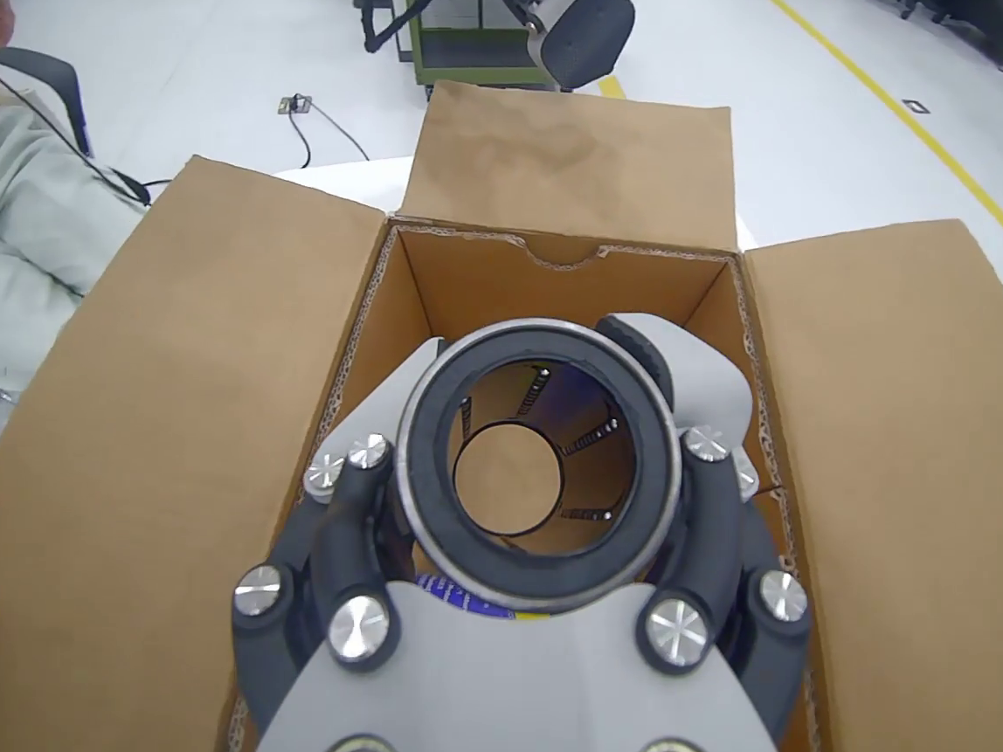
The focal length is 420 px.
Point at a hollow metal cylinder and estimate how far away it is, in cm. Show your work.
Location: (536, 341)
Endpoints: (414, 533), (662, 394)
Apparent size = √((662 - 414)² + (533 - 394)²) = 284 px
Physical size ≈ 5.2 cm
Depth = focal length × physical size / apparent size = 420 × 5.2 / 284 = 7.7 cm
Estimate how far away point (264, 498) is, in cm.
18.0
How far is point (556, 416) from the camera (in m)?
0.111
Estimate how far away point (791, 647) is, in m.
0.062
